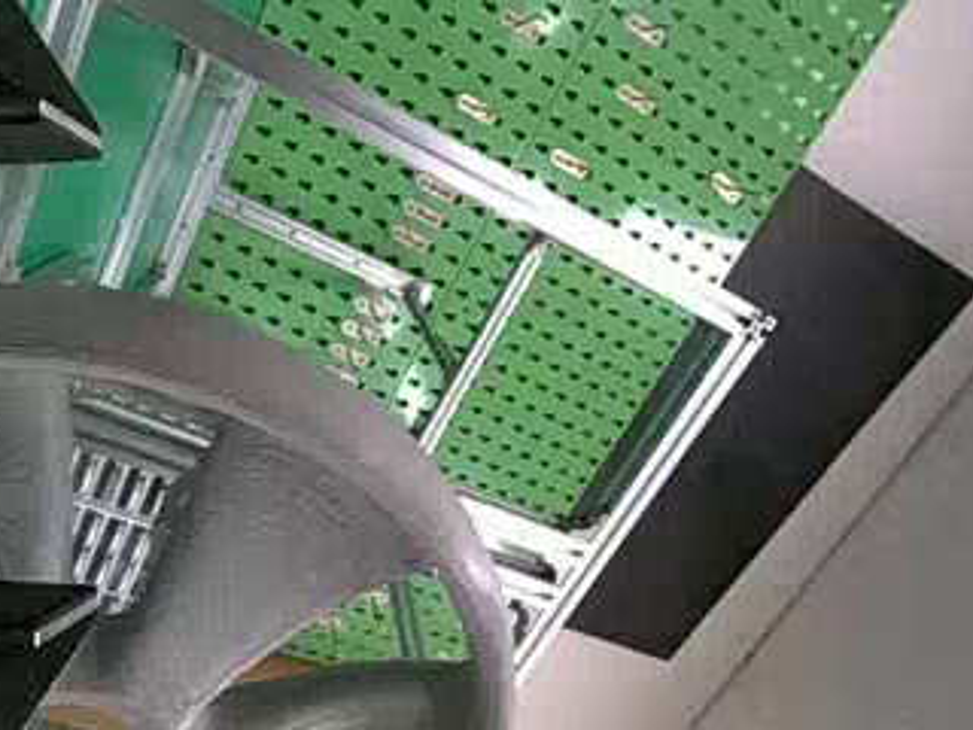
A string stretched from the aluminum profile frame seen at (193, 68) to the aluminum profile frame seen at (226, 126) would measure 44 centimeters.
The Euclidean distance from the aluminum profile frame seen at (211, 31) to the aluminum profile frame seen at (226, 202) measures 83 centimeters.
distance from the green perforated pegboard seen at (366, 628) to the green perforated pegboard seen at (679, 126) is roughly 124 centimeters
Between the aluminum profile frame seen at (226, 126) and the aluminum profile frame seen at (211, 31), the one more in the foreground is the aluminum profile frame seen at (211, 31).
